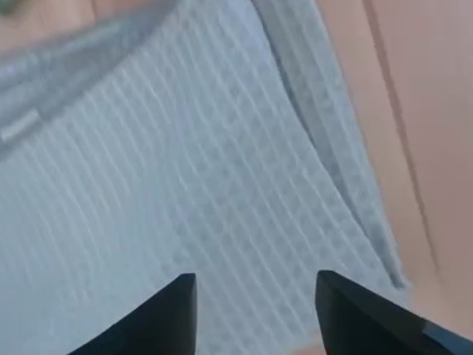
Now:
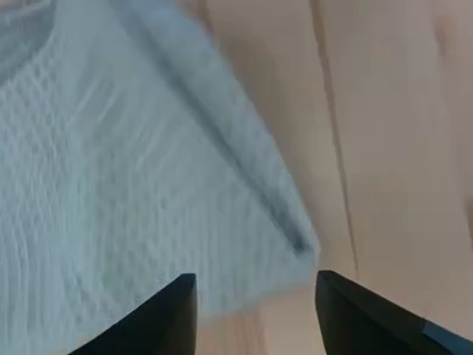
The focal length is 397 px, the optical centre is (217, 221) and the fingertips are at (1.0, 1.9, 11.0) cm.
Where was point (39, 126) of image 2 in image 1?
[94, 164]
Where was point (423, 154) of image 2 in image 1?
out of view
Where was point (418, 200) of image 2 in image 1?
out of view
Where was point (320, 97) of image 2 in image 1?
[389, 116]
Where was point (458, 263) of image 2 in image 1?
out of view
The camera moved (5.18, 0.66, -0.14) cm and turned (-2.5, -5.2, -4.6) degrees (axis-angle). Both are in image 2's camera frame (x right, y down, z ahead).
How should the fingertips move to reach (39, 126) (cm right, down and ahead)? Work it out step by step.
In image 1: (94, 164)
Lens distortion: small
Corrected for the turn = (94, 164) rotated by (2.5, 5.2, 4.6) degrees = (137, 140)
Shift in x = 137 − 39 = 98 px
Pixels from centre = 137 − 217 = -80 px
Depth = (focal length × move right − pixels from centre × move ahead) ÷ shift = (397 × 5.18 − (-80) × (-0.14)) ÷ 98 = (2056.46 − 11.2) ÷ 98 = 2045.26 ÷ 98 = 20.9 cm
Right of the camera = (x − centre x) × depth ÷ focal length = (39 − 217) × 20.9 ÷ 397 = -9.4 cm
Down from the camera = (y − centre y) × depth ÷ focal length = (126 − 221) × 20.9 ÷ 397 = -5.0 cm
From the fingertips = (right, down, depth) − fingertips = (-9.4, -5.0, 20.9) − (1.0, 1.9, 11.0) = (-10.4, -6.9, 9.9) cm
Would closing now pinch that exact spot? no
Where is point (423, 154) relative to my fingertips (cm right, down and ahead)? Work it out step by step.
In image 1: out of view, so can't triangulate
Depth ≈ 15.4 cm
Right of the camera = (x − centre x) × depth ÷ focal length = (423 − 217) × 15.4 ÷ 397 = 8.0 cm
Down from the camera = (y − centre y) × depth ÷ focal length = (154 − 221) × 15.4 ÷ 397 = -2.6 cm
From the fingertips = (right, down, depth) − fingertips = (8.0, -2.6, 15.4) − (1.0, 1.9, 11.0) = (7.0, -4.5, 4.4) cm
Would closing now pinch that exact spot? no
